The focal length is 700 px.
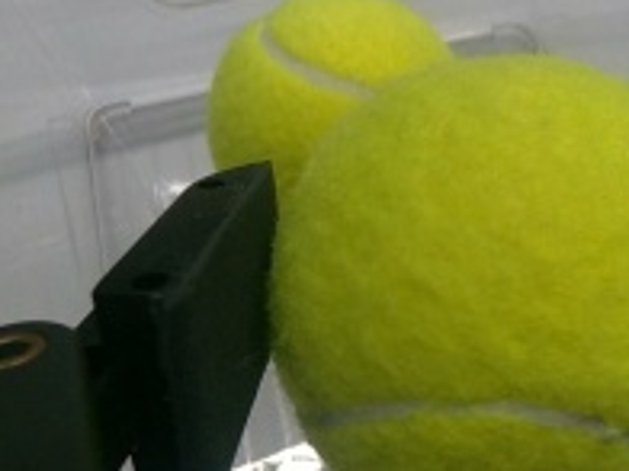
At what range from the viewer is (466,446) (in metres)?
0.07

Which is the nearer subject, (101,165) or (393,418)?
(393,418)

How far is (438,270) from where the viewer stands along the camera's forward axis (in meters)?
0.07

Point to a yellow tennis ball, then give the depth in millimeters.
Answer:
[511, 309], 70 millimeters

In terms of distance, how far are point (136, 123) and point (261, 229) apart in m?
0.15

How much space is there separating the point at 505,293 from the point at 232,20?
20.8 centimetres

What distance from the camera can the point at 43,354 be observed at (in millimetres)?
79

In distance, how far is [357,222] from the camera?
0.08 m

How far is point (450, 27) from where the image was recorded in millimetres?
243

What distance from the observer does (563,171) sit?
7.2cm

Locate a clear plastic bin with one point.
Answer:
(24, 81)

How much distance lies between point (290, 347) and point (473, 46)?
0.18 metres

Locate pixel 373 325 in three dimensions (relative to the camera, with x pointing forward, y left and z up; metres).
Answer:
(0.076, -0.007, -0.010)

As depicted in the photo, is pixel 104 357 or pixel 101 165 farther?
pixel 101 165

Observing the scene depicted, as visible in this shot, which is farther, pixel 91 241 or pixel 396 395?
pixel 91 241

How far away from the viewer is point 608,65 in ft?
0.75

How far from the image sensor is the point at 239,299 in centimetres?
9.3

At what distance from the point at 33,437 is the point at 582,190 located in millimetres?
58

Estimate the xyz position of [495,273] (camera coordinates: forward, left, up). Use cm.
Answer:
(7.1, -1.9, -0.4)
